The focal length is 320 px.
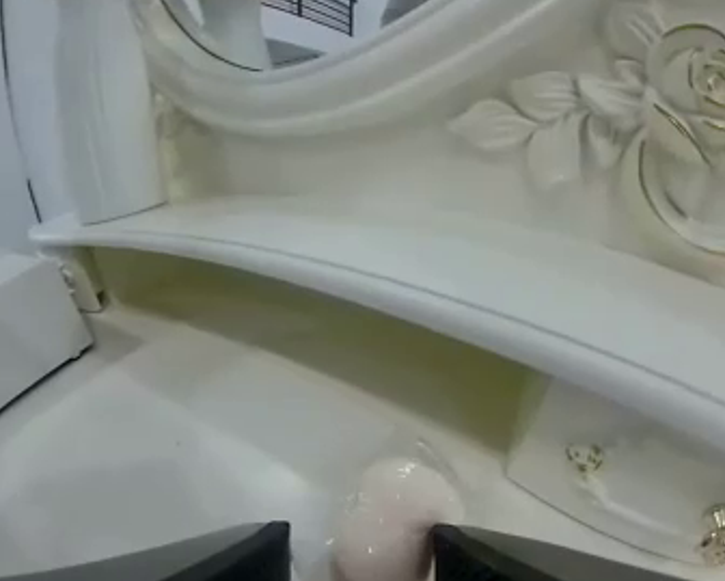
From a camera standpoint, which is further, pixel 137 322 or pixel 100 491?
pixel 137 322

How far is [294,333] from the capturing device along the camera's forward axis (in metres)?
0.246

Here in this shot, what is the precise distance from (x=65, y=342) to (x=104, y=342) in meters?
0.035

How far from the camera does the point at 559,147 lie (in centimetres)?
16.7

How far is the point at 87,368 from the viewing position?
20.9 cm

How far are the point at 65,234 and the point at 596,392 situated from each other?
40.4cm

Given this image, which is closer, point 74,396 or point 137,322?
point 74,396

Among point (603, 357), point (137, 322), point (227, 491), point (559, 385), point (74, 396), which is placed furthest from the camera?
point (137, 322)

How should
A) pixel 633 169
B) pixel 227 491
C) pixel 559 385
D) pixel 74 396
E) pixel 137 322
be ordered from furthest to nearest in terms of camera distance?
pixel 137 322, pixel 74 396, pixel 633 169, pixel 227 491, pixel 559 385

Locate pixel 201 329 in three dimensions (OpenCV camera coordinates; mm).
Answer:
(-134, 29, 255)

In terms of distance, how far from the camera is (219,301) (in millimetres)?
296

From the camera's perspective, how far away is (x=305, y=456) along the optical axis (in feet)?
0.477

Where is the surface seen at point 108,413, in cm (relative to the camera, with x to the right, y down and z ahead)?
(-16.4, 7.2, 16.7)

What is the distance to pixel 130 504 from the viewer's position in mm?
113

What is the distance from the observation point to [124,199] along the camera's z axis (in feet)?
0.821

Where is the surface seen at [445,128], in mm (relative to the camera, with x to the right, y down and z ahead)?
(50, -100, 193)

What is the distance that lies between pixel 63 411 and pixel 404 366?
241 mm

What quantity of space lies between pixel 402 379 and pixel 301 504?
3.95 inches

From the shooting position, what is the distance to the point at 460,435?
157mm

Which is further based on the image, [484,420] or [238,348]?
[238,348]

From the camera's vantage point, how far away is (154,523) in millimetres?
106

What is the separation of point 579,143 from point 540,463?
167mm

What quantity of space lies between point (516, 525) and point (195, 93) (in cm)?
37.4
